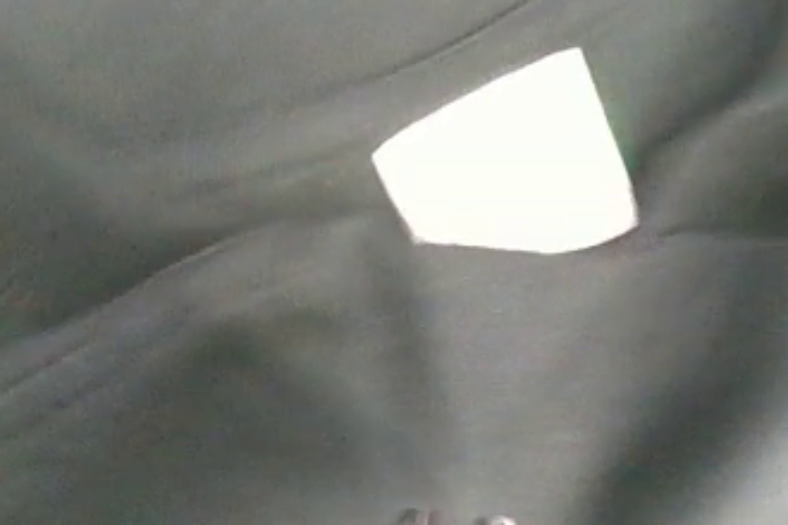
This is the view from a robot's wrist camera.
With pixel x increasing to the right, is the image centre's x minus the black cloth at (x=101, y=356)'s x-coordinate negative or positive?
positive
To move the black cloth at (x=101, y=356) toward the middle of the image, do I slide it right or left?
right
